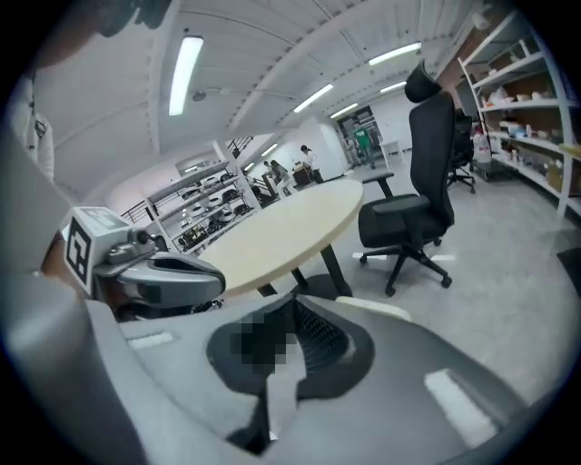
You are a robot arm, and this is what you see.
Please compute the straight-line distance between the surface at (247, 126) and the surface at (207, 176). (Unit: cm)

188.4

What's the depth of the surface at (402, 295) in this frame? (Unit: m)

0.678

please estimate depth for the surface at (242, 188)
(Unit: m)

2.886

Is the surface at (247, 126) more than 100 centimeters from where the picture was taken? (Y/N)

Y

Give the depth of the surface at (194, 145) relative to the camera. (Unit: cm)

237.5

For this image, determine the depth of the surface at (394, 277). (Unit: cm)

71.2

